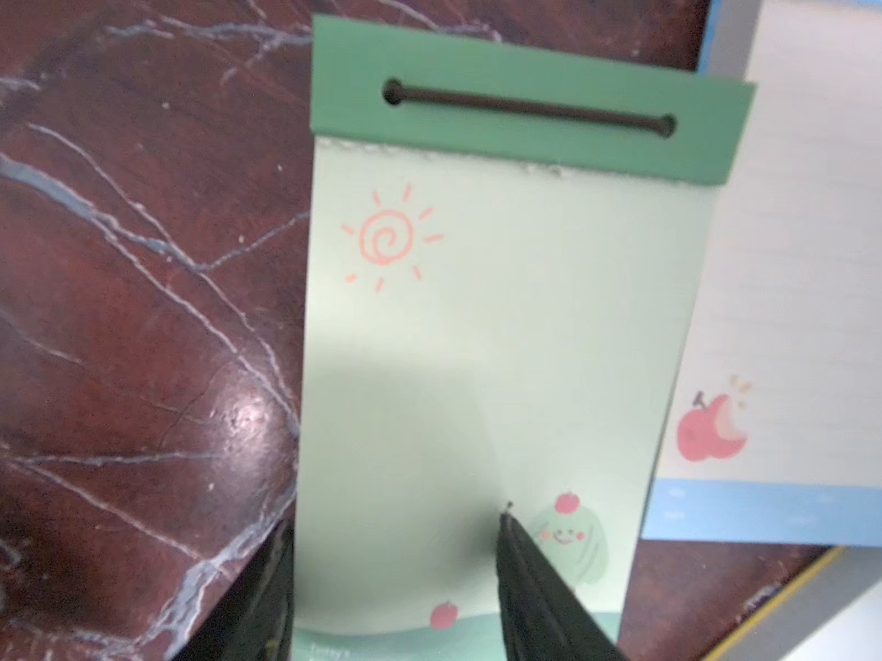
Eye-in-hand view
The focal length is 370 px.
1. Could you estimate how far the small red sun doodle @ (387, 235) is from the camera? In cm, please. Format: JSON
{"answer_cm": 8.0}
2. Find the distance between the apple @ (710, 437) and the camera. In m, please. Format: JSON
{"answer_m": 0.099}
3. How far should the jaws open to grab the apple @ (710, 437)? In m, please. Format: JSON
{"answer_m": 0.016}
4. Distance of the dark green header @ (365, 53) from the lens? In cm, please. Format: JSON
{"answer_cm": 7.2}
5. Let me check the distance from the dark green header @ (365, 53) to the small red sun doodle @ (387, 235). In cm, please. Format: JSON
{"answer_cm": 3.2}
